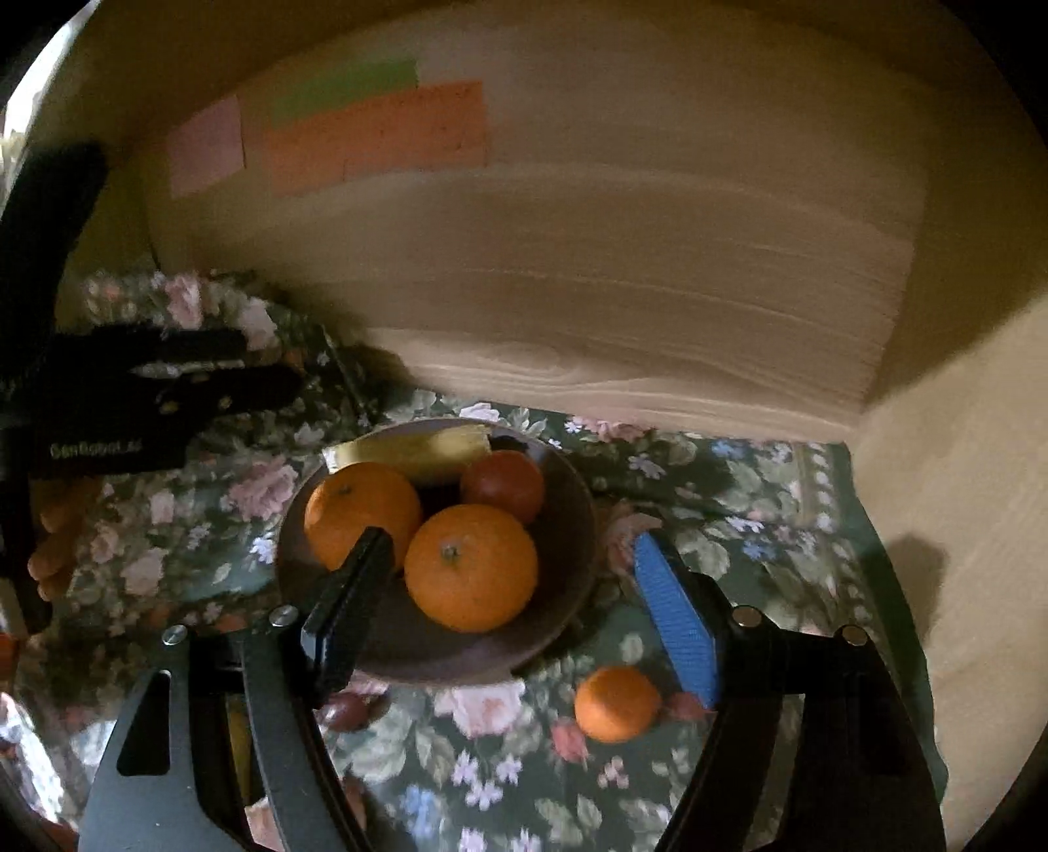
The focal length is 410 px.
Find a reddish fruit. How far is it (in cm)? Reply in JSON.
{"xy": [502, 487], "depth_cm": 21.4}
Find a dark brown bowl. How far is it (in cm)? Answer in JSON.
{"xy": [570, 524], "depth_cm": 23.0}
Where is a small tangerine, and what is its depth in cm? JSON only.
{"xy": [616, 703], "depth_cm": 13.9}
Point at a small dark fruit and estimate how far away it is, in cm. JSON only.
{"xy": [346, 710], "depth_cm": 14.5}
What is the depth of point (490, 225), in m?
0.254
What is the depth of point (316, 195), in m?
0.263
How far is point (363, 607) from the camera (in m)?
0.083
